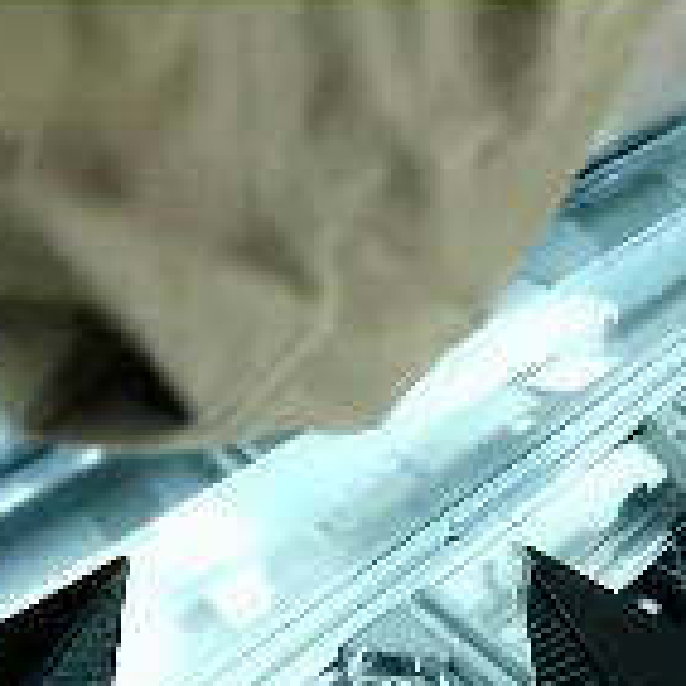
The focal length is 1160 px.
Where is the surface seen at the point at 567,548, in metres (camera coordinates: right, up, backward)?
(0.118, -0.108, -0.609)

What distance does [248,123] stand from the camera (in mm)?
290

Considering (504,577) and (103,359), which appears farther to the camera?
(504,577)

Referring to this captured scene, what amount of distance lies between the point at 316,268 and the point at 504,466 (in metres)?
0.189

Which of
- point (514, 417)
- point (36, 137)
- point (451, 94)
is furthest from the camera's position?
point (514, 417)

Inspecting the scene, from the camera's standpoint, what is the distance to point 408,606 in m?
0.445

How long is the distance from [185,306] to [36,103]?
7.3 cm

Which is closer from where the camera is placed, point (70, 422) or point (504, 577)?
point (70, 422)

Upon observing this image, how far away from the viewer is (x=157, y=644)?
36.5cm

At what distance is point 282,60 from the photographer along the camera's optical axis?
28.8 cm

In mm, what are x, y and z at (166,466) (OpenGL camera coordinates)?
(-52, -36, -340)

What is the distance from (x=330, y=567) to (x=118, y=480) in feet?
0.398

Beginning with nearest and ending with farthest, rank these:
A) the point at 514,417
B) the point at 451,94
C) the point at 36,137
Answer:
the point at 36,137 → the point at 451,94 → the point at 514,417

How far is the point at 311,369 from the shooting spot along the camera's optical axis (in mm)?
354

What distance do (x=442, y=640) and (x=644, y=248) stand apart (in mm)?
185

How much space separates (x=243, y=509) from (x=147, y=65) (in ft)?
0.511

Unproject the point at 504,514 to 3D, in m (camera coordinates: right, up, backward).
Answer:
(0.068, -0.072, -0.487)

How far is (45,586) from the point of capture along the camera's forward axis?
31.5cm

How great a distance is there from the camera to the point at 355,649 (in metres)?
0.443

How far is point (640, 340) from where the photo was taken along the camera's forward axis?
53.4cm

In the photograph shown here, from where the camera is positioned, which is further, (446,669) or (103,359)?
(446,669)

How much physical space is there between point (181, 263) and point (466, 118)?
10.8cm

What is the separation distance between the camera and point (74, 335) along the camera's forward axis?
282 millimetres
